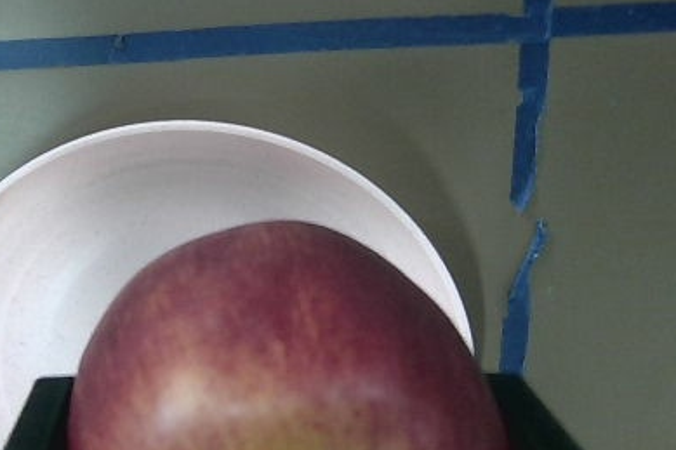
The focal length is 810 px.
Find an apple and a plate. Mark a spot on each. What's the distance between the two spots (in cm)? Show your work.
Apple: pixel (291, 447), depth ≈ 11.1 cm
Plate: pixel (19, 285), depth ≈ 29.2 cm
Gap in the image plane ≈ 8.1 cm
Depth gap = 29.2 - 11.1 = 18.1 cm
Straight-line distance = √(gap in the image plane² + depth gap²) = √(8.1² + 18.1²) = 19.8 cm
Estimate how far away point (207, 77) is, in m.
0.28
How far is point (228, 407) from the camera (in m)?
0.11
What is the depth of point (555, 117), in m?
0.28
